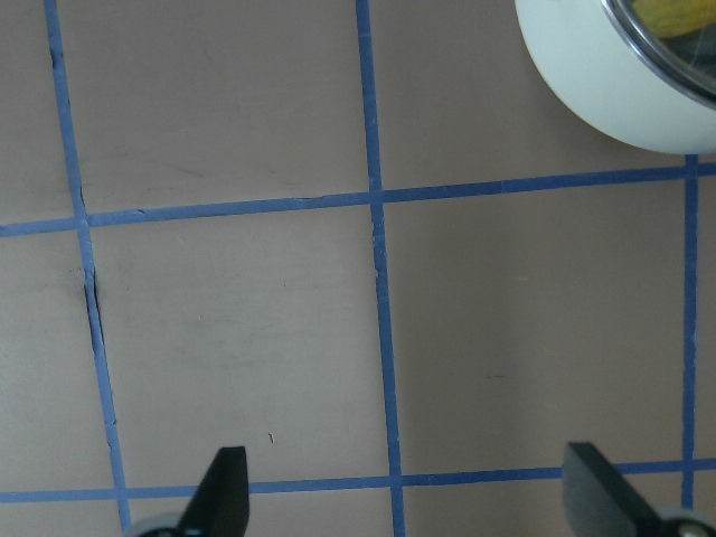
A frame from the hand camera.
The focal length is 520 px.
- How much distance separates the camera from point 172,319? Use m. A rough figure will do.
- 0.43 m.
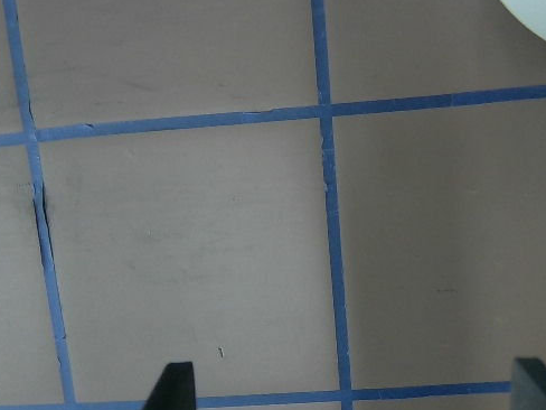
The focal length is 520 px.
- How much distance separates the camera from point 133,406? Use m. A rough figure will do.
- 0.47 m.
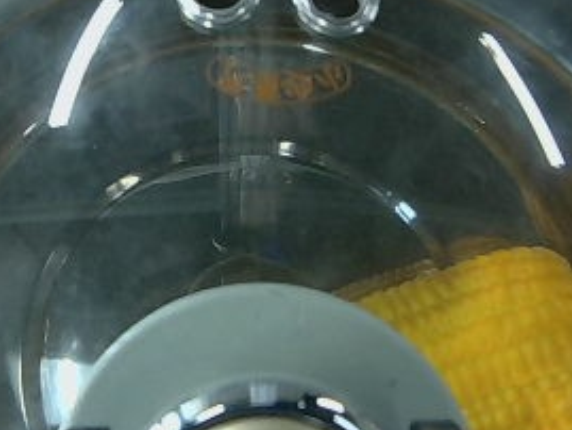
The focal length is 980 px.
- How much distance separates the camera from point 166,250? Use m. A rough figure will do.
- 0.26 m.
